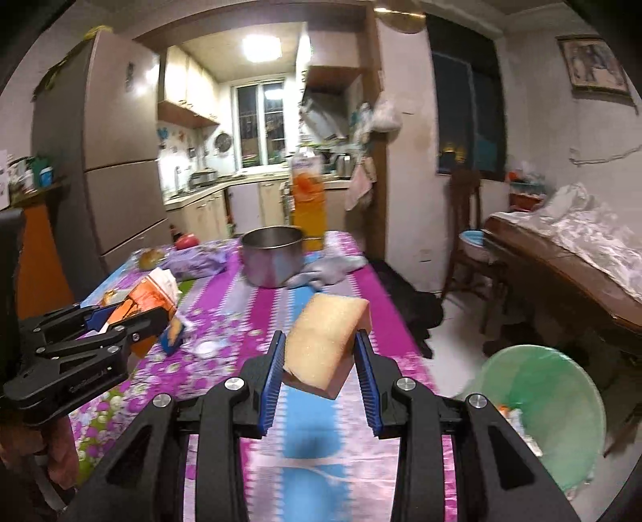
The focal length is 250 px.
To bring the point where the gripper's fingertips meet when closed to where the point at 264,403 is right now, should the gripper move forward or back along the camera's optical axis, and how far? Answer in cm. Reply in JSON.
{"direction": "back", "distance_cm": 5.7}

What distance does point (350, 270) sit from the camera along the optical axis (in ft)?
1.701

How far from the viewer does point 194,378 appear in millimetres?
274

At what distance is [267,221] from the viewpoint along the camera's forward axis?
3111 mm

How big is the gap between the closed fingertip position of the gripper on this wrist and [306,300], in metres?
0.312

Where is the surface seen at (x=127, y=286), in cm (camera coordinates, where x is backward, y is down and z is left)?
(-50.9, 3.2, 51.4)

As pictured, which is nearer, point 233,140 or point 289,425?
point 289,425

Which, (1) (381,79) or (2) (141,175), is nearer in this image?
(2) (141,175)

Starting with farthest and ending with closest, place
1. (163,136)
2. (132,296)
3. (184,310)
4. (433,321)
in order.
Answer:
(163,136) > (433,321) > (184,310) > (132,296)

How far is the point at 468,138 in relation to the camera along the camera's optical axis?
4.479 ft

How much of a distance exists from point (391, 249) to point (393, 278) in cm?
20.2

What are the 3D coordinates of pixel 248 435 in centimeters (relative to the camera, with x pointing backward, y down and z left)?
(-6.3, 5.1, 2.3)

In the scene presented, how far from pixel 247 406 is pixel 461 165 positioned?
1909 millimetres

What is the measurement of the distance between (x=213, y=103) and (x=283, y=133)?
45.11 inches

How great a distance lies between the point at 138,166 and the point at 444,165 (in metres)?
1.814

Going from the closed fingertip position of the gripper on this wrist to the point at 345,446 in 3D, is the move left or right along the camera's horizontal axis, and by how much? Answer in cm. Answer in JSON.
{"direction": "right", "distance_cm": 2.3}

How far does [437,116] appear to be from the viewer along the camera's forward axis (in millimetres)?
1216

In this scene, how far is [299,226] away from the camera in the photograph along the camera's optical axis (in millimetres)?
623

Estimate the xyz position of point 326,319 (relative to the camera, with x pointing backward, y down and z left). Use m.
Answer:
(-0.121, 0.023, -0.003)

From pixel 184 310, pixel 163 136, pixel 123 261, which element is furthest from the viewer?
pixel 163 136

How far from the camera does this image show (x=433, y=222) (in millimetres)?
1523

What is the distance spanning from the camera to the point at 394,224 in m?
1.498

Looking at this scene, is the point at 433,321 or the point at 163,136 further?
the point at 163,136

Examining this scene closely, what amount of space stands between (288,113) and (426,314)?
10.423ft

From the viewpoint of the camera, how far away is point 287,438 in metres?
0.207

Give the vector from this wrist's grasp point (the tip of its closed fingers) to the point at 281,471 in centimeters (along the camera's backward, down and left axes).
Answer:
(-4.3, 14.6, 3.7)

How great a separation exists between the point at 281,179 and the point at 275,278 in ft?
8.990
